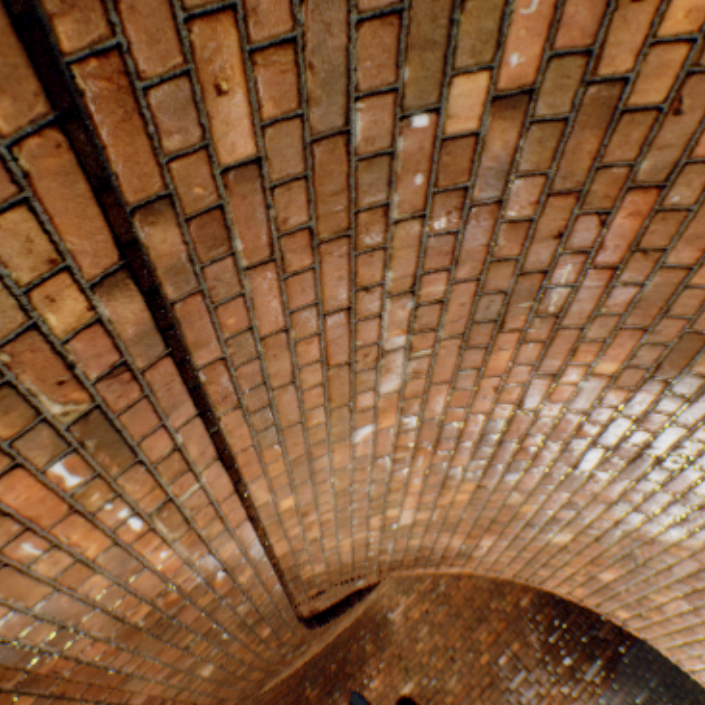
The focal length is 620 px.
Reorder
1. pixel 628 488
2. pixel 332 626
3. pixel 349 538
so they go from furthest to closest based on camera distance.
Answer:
pixel 332 626, pixel 349 538, pixel 628 488

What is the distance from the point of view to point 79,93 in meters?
0.84

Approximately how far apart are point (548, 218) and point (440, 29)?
2.18 feet

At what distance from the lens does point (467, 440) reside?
9.33 feet

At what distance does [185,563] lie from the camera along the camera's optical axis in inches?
87.7

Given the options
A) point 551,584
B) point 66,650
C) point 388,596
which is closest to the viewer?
point 66,650

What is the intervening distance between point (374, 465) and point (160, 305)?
69.4 inches

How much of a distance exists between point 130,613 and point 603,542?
2787 mm

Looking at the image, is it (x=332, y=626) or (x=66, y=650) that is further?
(x=332, y=626)

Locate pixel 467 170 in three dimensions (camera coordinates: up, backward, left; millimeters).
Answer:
(409, -1374, -246)

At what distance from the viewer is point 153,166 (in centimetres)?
102

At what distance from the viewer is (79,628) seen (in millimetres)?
1933

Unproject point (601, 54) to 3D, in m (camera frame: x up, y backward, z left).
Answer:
(0.56, -1.17, -0.46)

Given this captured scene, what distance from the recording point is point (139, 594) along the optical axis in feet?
6.90

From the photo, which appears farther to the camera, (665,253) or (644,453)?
(644,453)

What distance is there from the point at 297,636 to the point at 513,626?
4.93m

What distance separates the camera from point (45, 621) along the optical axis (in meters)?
1.72

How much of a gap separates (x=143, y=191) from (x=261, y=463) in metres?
1.47

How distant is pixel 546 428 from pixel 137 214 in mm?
2123

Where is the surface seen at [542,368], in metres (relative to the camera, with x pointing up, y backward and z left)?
(-0.04, -2.30, -0.65)

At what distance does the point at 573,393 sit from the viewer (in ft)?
8.11

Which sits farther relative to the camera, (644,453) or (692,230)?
(644,453)

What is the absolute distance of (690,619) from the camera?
4.23 meters
